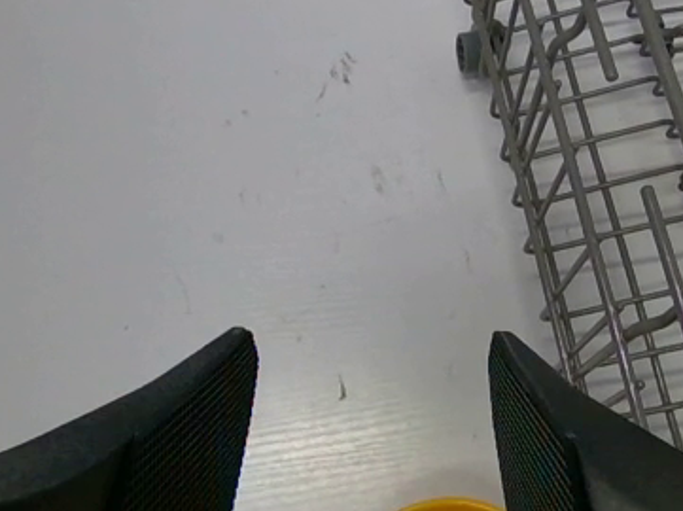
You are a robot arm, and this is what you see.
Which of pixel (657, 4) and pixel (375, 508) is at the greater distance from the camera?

pixel (657, 4)

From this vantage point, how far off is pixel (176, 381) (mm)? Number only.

114

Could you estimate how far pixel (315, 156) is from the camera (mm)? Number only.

474

